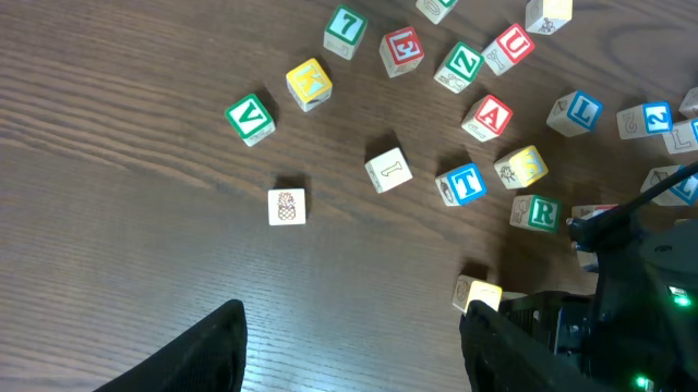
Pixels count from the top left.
With a barrier placed midway between the red-lettered cube at pixel [488, 118] and the pineapple block at pixel [287, 199], which side of it in the image, left or right, would the arm reach to grab the pineapple block at pixel [287, 199]? -> left
Scanning this photo from bottom to top, which do you reach first, the pineapple block at pixel [287, 199] or the red-lettered cube at pixel [488, 118]? -> the pineapple block
If the red-lettered cube at pixel [488, 118] were pulled directly toward the pineapple block at pixel [287, 199], would it move to the right or left in the image? -> left
Scanning upward from the bottom edge of the image, which of the red-lettered cube at pixel [488, 118] or the pineapple block at pixel [287, 199] do you hit first? -> the pineapple block
